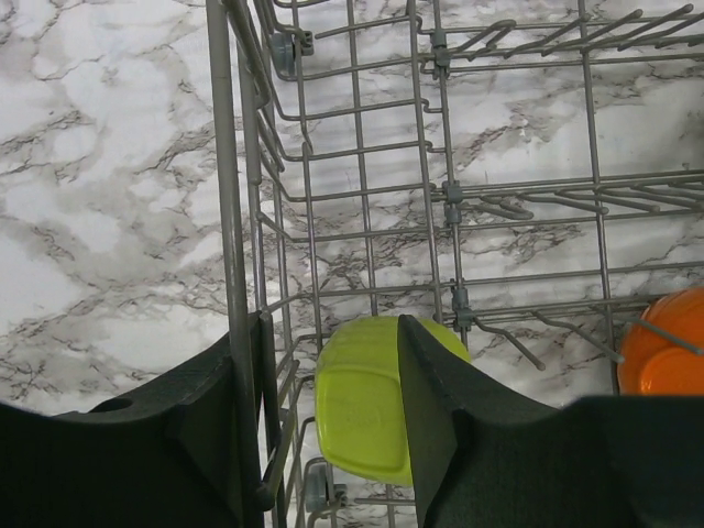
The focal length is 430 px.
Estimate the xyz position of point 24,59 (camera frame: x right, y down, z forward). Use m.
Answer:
(-0.266, -0.169, 0.344)

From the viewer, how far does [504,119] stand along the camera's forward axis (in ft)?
1.155

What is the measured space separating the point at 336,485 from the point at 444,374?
28.8 cm

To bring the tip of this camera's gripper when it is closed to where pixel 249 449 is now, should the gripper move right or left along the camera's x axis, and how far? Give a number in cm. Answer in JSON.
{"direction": "left", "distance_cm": 2.0}

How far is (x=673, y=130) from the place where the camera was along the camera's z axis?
355 millimetres

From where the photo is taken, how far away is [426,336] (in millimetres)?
120

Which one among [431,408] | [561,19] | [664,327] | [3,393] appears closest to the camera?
[431,408]

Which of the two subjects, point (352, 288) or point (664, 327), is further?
point (352, 288)

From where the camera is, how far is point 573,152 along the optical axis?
352mm

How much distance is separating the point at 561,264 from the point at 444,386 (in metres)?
0.304

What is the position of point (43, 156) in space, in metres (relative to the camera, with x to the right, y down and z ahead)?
(-0.249, -0.090, 0.340)

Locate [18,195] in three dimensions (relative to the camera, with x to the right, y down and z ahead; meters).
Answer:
(-0.268, -0.059, 0.338)

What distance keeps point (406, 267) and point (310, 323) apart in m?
0.088

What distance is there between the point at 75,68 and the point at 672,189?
498 millimetres

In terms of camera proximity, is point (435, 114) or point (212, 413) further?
point (435, 114)

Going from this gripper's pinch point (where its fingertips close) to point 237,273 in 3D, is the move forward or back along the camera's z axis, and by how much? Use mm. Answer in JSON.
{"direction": "back", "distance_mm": 29}

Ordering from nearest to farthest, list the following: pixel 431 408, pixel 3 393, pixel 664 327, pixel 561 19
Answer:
pixel 431 408, pixel 664 327, pixel 3 393, pixel 561 19

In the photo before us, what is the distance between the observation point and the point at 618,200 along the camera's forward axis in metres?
0.351

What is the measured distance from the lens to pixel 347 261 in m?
0.343

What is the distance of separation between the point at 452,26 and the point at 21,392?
1.483 feet

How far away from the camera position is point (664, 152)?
1.161ft

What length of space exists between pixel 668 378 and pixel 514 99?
235 mm

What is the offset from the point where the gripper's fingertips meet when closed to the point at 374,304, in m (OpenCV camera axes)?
(0.022, 0.009, 0.193)

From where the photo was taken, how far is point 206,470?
0.258 ft

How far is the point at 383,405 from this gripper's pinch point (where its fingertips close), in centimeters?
10.1

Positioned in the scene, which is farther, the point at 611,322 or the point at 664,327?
the point at 611,322

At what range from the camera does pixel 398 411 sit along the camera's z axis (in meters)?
0.229
